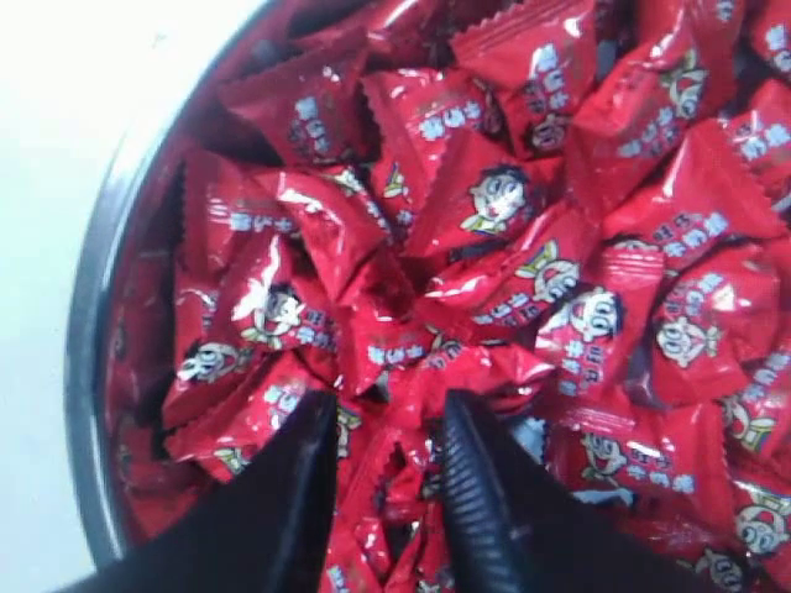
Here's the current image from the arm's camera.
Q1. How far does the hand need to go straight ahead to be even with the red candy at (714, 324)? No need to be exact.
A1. 2 cm.

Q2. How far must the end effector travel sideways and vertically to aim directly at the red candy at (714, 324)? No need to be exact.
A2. 7 cm right; 1 cm up.

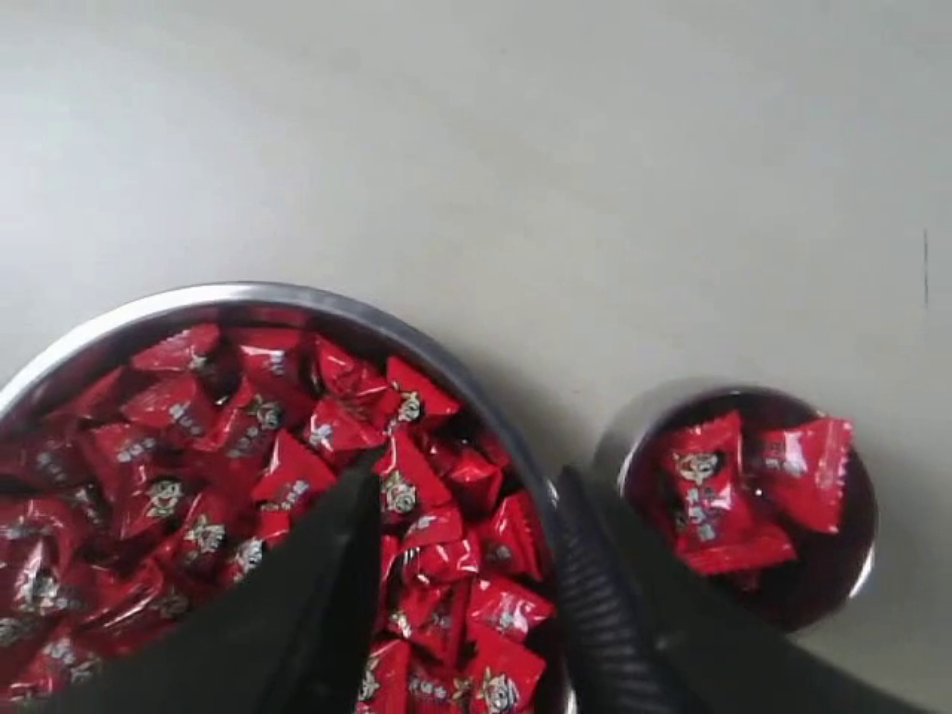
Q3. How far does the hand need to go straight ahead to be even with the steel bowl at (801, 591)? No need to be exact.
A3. 6 cm.

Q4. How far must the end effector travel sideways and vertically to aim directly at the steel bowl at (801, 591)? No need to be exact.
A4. 9 cm right; 7 cm down.

